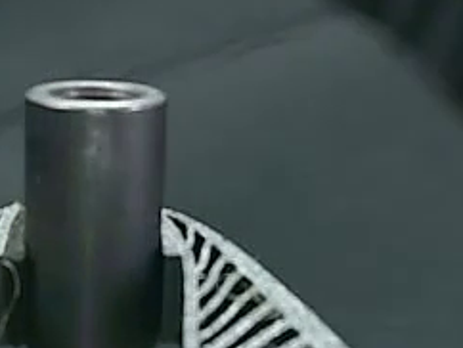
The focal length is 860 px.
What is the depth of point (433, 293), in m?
0.340
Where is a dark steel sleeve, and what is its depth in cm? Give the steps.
Position in the image: (96, 132)
Opposite edges: (25, 223), (159, 223)
Size in the image = 159 − 25 = 134 px
Real size ≈ 1.9 cm
Depth = focal length × real size ÷ size in the image = 860 × 1.9 ÷ 134 = 12.2 cm
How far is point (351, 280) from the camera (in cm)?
32.7
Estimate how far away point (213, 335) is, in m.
0.108
